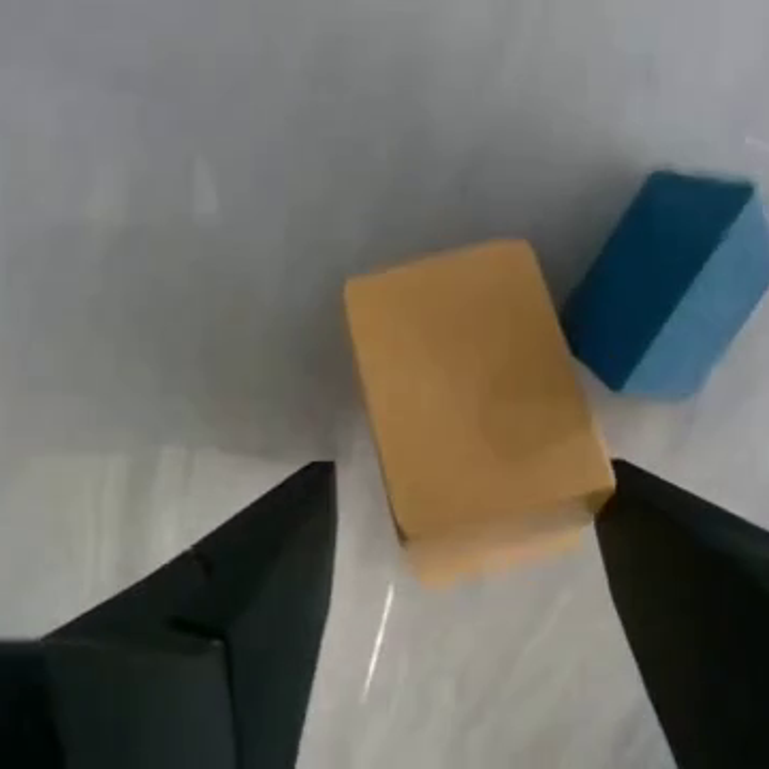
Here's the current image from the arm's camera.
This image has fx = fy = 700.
Operator: If the blue block at (673, 283) and the orange block at (473, 406) are sorted by x with reverse=False, which ends up last, the orange block at (473, 406) or the blue block at (673, 283)?
A. the blue block
B. the orange block
Robot: A. the blue block
Operator: Suppose a haze effect is added that grows stronger toward the bottom of the picture; which of the blue block at (673, 283) or the orange block at (473, 406) looks hazier?
A. the orange block
B. the blue block
Robot: A. the orange block
Operator: What sign is the blue block at (673, 283)'s horizontal offset from centre if rightward counts as positive, negative or positive?
A. positive
B. negative
Robot: A. positive
